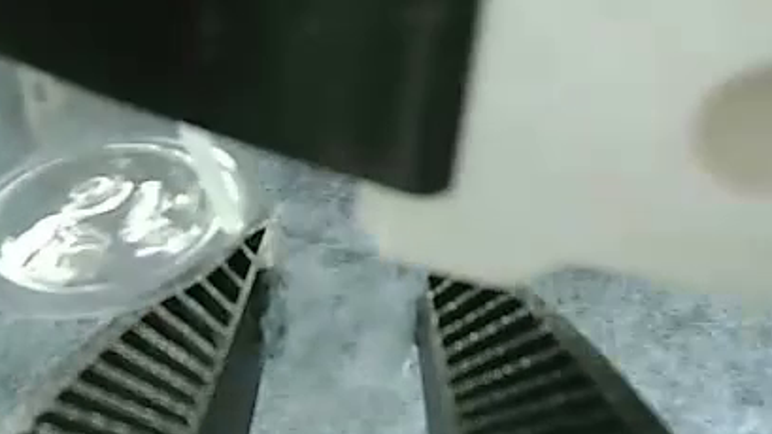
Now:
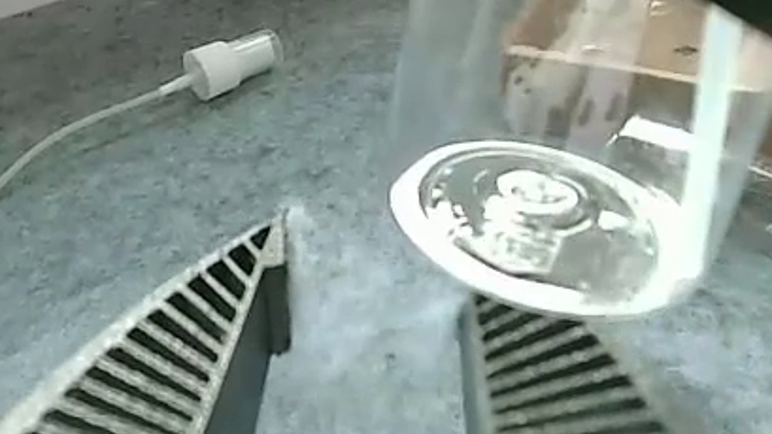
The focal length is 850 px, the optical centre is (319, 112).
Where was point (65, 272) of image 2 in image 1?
out of view
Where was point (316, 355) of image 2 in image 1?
[32, 327]
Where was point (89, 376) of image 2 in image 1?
on the gripper
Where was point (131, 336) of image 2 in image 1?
on the gripper
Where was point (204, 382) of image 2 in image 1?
on the gripper
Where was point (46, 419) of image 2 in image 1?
on the gripper
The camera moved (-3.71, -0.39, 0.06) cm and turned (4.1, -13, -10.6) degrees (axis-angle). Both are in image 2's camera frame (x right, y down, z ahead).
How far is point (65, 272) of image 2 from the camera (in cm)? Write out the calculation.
Same point in image 1: out of view, so can't triangulate
Estimated depth ≈ 29.7 cm
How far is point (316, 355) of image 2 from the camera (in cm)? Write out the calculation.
Same point in image 1: (32, 327)
Lens distortion: small
Without the rotation = (32, 327) rotated by (-4.1, 13, 10.6) degrees = (192, 342)
Disparity in x = 192 - 316 = -124 px
Pixels from centre = 192 - 319 = -127 px
Depth = (focal length × move right - pixels from centre × move ahead) / disparity = (850 × (-3.71) - (-127) × 0.06) / (-124) = (-3153.5 - (-7.62)) / (-124) = -3145.88 / (-124) = 25.4 cm
